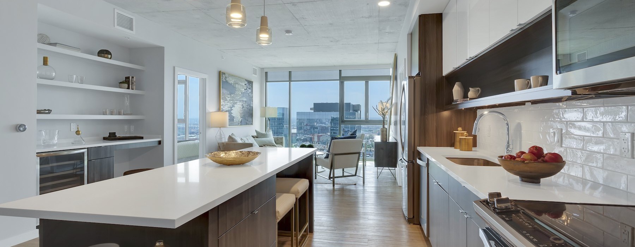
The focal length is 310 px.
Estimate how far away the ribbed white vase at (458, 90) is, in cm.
290.2
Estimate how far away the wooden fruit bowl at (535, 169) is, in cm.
138.7
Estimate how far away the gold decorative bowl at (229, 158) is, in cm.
205.9
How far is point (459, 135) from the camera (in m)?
3.04
